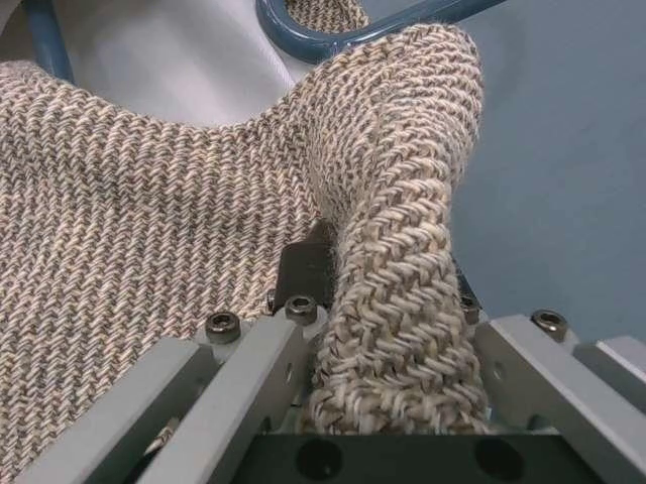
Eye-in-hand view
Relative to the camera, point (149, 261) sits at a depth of 186 mm.
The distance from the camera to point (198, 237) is 189 mm.
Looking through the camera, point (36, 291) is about 183 mm away.
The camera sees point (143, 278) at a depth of 185 mm.
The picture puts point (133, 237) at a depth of 186 mm.
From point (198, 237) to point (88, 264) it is 59 mm.
